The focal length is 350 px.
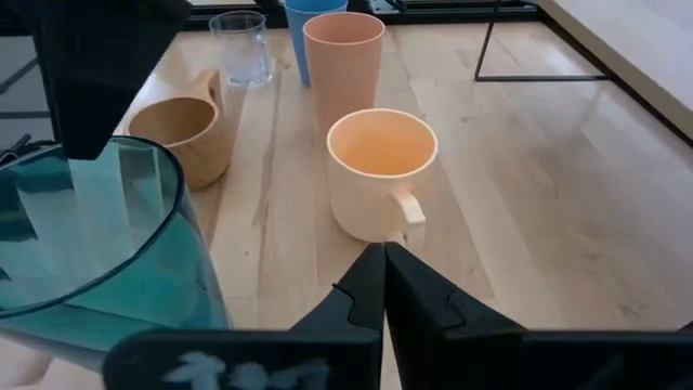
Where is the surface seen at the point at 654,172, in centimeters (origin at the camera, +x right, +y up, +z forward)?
(33.5, 2.6, 37.8)

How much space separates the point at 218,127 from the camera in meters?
0.335

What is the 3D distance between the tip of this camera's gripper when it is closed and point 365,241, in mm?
206

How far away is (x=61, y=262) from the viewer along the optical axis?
15.6 cm

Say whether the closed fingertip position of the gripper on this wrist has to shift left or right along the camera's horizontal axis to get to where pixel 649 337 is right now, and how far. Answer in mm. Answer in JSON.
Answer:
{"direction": "right", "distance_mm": 19}

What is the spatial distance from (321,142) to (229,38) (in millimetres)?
186

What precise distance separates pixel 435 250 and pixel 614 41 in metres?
0.214

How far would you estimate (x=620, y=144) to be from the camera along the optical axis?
1.352 feet

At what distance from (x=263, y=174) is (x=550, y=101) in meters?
0.397

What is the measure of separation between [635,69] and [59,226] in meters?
0.350

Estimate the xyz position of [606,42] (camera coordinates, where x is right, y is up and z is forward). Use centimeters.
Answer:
(19.8, 11.8, 26.4)

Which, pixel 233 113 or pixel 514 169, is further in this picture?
pixel 233 113

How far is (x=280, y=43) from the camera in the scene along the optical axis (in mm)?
598

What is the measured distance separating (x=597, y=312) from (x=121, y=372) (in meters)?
0.326

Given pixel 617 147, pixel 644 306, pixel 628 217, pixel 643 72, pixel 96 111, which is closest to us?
pixel 96 111

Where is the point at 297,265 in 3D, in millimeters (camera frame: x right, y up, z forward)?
(-43, -58, 296)

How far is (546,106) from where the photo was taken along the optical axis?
18.42 inches

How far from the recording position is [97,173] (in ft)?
0.500

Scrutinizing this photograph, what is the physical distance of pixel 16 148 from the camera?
334 millimetres

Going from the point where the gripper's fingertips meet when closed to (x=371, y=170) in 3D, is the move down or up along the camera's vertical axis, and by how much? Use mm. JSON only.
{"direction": "up", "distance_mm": 43}

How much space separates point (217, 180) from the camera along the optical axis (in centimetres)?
36.6

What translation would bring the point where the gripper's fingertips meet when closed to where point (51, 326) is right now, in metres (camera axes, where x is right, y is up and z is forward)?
(-0.105, -0.023, 0.001)

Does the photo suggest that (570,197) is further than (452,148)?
No

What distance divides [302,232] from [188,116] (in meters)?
0.181

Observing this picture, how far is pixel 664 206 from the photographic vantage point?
1.132 feet

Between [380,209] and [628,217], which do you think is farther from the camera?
[628,217]

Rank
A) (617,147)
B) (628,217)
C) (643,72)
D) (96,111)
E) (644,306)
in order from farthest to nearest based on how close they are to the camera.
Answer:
(617,147), (628,217), (644,306), (643,72), (96,111)
